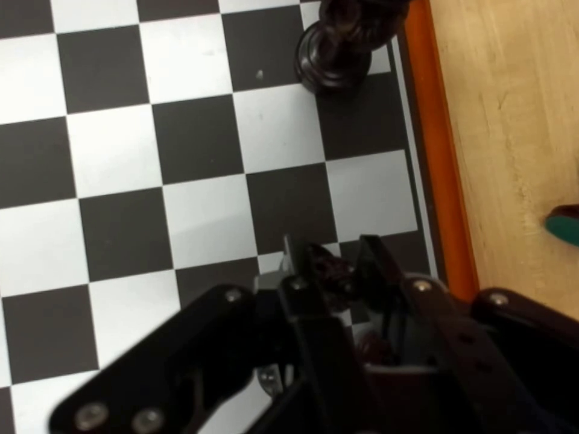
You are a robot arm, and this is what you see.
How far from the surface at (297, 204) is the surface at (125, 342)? 10.3 centimeters
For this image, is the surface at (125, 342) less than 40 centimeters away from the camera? yes
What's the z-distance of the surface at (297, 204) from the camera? 21.5 centimeters
